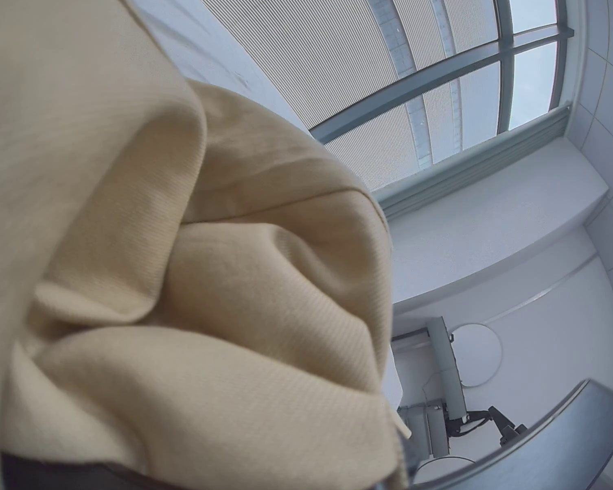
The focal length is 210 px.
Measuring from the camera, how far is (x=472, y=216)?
5.186ft

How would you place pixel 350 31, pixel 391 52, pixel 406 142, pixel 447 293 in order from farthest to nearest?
1. pixel 447 293
2. pixel 406 142
3. pixel 391 52
4. pixel 350 31

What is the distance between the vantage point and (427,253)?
5.575 ft

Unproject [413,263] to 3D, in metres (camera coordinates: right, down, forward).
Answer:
(0.928, 0.174, 1.729)

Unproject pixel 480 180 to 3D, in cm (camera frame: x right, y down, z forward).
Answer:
(164.9, -55.8, 159.9)

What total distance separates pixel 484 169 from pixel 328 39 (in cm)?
170.3

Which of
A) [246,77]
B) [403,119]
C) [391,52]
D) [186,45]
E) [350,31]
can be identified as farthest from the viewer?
[403,119]

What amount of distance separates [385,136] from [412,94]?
34.4 centimetres

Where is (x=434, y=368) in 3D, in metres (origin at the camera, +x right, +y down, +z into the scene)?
(1.330, 1.303, 1.857)

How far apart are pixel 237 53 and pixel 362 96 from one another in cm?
89.7

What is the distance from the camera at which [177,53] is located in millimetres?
256

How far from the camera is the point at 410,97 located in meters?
1.04

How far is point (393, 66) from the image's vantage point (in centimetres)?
97.2

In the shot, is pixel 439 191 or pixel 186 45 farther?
pixel 439 191

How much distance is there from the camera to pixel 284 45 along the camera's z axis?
79.9cm

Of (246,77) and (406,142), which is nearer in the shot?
(246,77)

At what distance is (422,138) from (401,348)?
2.07m

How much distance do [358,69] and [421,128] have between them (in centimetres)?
63.4

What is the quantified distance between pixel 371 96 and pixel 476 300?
214.2cm

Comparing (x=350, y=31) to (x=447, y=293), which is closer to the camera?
(x=350, y=31)

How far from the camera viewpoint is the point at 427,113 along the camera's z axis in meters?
1.17

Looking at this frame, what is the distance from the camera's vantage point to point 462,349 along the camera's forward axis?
183.1 cm

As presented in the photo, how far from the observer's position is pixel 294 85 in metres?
1.01
